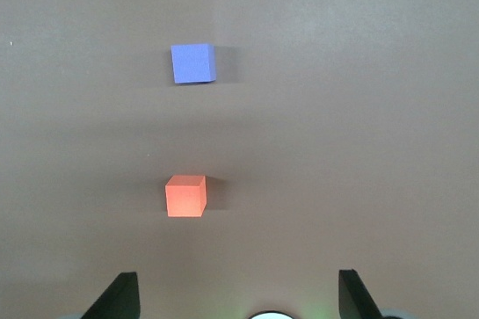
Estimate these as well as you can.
The lateral correction needed for the purple block is to the left.
Along the tool axis, the purple block sits beyond the tool tip by 406 mm.
